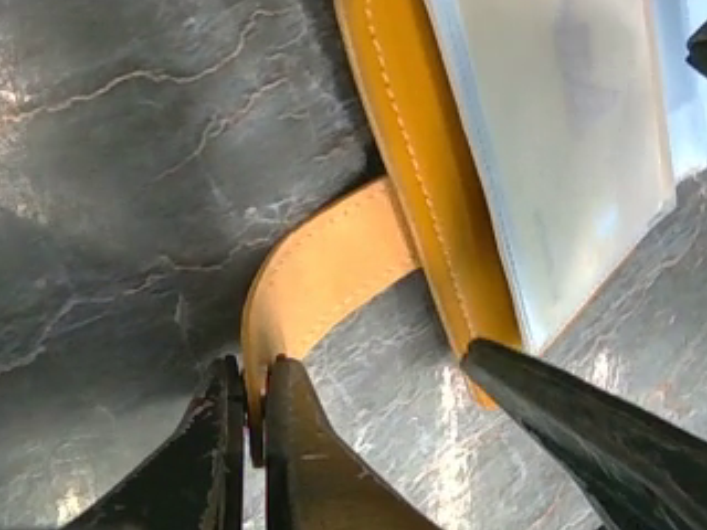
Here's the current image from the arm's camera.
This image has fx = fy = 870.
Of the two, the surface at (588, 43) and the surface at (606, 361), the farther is the surface at (606, 361).
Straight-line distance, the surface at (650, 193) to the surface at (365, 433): 8.4 cm.
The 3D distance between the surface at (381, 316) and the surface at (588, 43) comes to 6.6 cm.
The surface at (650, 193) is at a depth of 20.1 cm.
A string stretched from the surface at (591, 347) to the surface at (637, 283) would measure 2.2 cm.
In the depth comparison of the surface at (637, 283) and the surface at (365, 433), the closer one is the surface at (365, 433).
